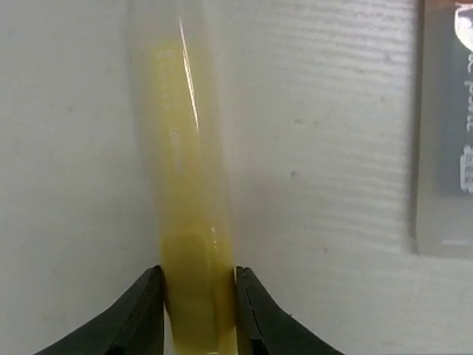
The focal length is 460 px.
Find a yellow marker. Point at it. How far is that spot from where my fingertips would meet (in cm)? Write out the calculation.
Where the fingertips would meet: at (201, 278), depth ≈ 14.9 cm
Yellow marker: at (170, 57), depth ≈ 14.2 cm
Ahead = object depth − fingertip depth = 14.2 − 14.9 = -0.7 cm
Right of the fingertips ≈ -0.9 cm
Down from the fingertips ≈ -6.9 cm
Total distance = √(ahead² + right² + down²) = √((-0.7)² + (-0.9)² + (-6.9)²) = 7.0 cm
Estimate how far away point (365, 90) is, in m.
0.146
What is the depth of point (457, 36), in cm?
12.8
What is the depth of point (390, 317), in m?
0.158
